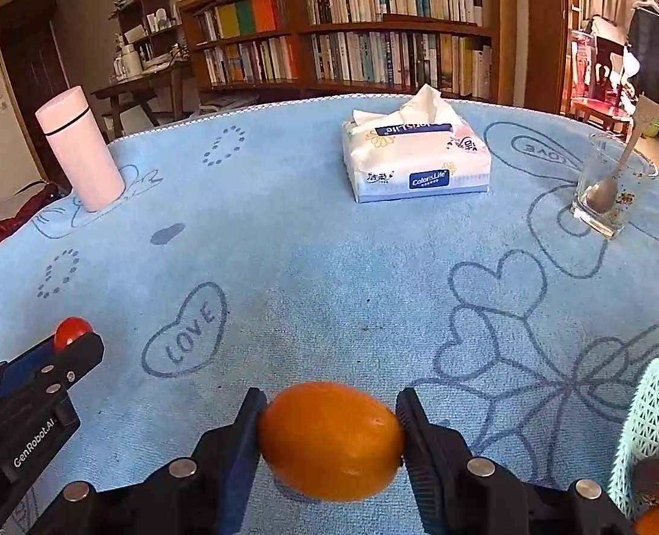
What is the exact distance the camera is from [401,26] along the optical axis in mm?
1055

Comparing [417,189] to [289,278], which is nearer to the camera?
[289,278]

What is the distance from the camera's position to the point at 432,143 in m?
0.30

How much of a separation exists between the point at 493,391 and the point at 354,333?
91 mm

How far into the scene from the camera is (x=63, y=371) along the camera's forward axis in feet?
0.44

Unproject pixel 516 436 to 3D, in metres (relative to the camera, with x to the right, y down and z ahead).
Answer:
(0.098, 0.085, 0.159)

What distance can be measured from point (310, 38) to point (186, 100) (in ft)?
3.12

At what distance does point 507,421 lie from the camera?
16.7 centimetres

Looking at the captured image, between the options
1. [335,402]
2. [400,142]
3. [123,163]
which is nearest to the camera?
[335,402]

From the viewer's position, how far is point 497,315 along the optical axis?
216 mm

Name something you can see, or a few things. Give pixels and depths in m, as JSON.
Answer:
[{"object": "orange kumquat", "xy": [331, 441], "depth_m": 0.088}]

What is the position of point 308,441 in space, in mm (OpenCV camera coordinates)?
(-5, 45, 89)

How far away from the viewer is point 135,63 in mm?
1996

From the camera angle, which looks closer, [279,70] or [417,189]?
[417,189]

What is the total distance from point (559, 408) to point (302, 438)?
15.6 centimetres

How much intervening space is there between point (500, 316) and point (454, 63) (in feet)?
3.75

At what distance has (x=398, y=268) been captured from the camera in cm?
25.5

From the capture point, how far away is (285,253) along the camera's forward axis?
28.1 centimetres
